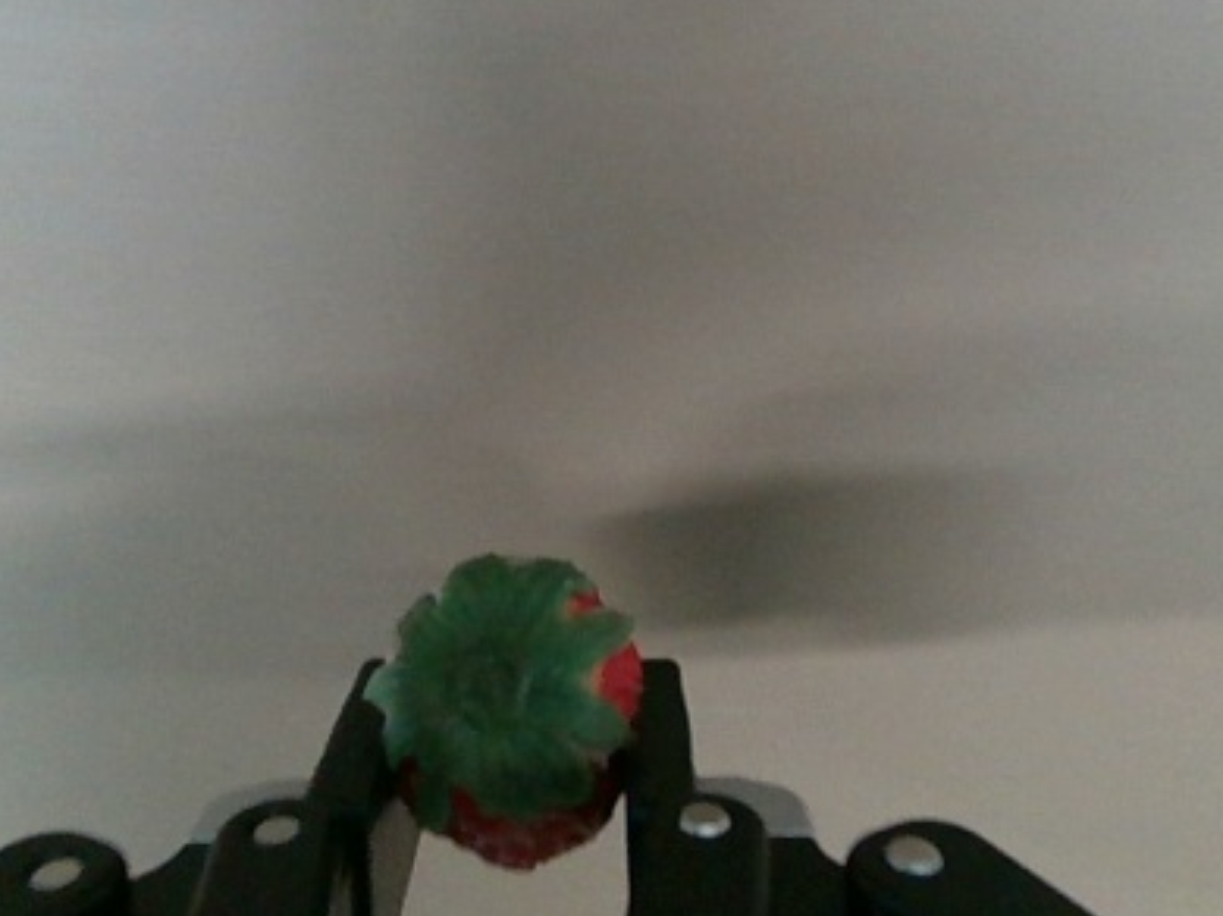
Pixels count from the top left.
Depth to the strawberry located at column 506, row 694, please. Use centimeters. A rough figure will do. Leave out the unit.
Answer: 13
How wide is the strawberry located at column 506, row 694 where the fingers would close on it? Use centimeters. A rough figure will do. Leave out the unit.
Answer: 3
